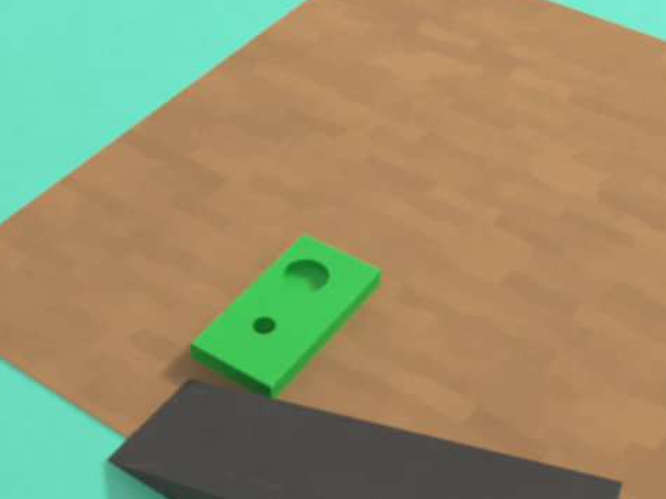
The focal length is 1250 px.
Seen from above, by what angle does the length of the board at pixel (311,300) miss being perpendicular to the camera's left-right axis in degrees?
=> about 34 deg
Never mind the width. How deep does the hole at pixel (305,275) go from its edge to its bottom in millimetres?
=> about 5 millimeters
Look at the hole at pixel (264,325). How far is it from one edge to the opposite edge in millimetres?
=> about 11 millimeters
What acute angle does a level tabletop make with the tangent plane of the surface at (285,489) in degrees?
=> about 22 deg
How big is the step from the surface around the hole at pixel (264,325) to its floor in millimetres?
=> about 9 millimeters
